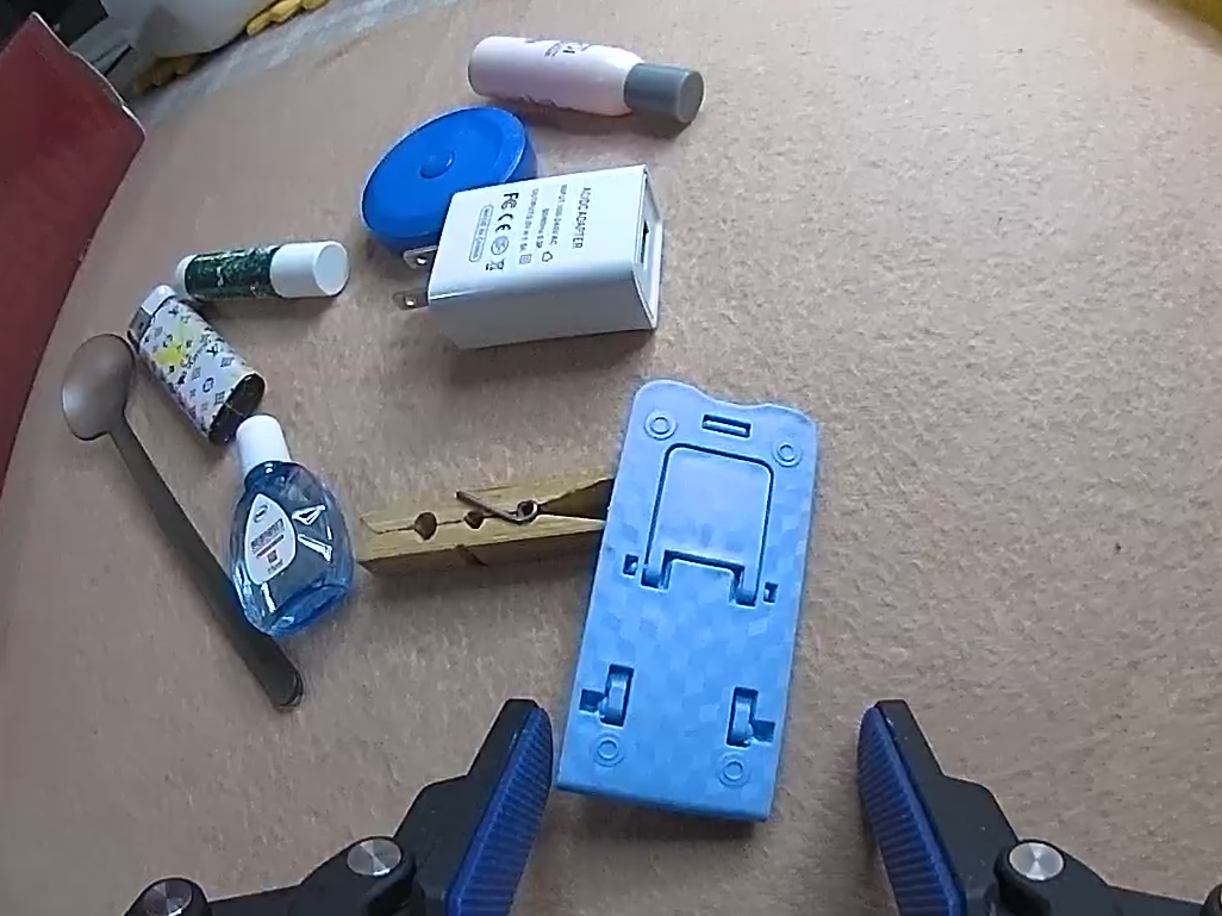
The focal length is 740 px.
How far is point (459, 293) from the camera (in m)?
0.14
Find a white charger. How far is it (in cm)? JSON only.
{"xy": [556, 256], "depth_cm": 14.2}
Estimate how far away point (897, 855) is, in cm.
9.4
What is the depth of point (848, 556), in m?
0.14
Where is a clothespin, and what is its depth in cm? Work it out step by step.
Location: (530, 519)
Endpoints: (479, 487), (490, 564)
Apparent size = sqrt((490 - 479)**2 + (564 - 487)**2) = 78 px
True size ~ 1.5 cm
Depth = focal length * true size / apparent size = 740 * 1.5 / 78 = 14.2 cm
